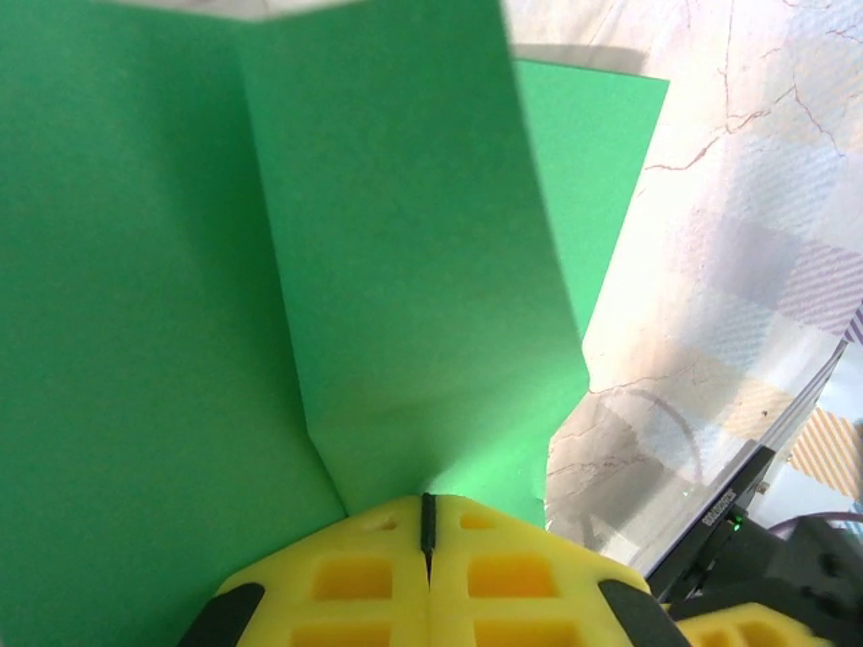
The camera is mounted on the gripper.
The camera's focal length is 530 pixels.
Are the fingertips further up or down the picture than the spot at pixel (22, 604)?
Up.
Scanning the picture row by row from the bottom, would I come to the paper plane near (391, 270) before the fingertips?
No.
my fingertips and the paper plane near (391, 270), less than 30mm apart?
No.
